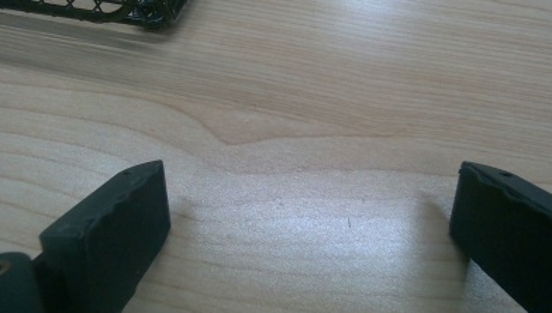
Who's closer to the camera, point (152,26) or point (197,288)? point (197,288)
Any idea how far point (66,69) is from point (224,195)? Give it in inches. Leave out the unit. 3.6
Is point (449,312) more than 6 inches from where the picture was taken? Reply YES or NO. NO.
What is the depth value of point (341,185)? Give it in inches. Leave out the unit. 4.1
Am I right that point (66,69) is closer to the camera than point (224,195), or not? Reply YES or NO. NO.
